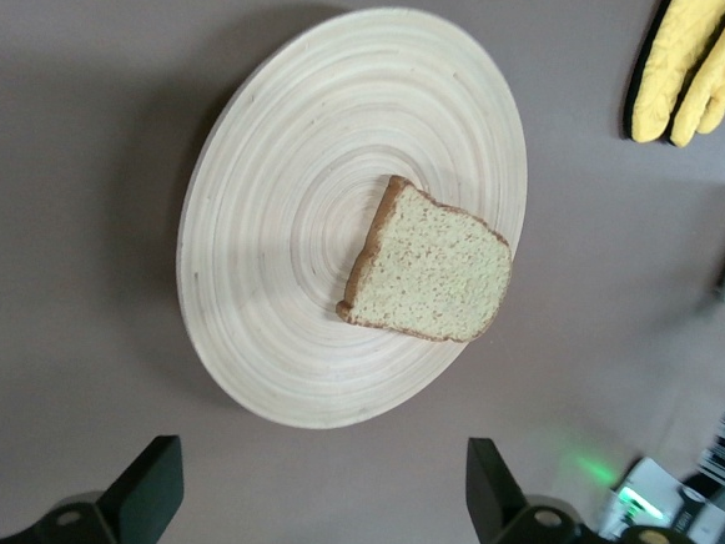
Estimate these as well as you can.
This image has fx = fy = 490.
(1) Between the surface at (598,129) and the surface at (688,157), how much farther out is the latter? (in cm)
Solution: 16.8 cm
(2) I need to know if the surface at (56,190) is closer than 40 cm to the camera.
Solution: yes
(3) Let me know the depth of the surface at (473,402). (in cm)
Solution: 58.2 cm
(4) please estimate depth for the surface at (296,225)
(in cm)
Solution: 33.3 cm
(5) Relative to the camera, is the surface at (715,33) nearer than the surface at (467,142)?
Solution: no
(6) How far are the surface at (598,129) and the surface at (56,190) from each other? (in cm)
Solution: 52.5 cm
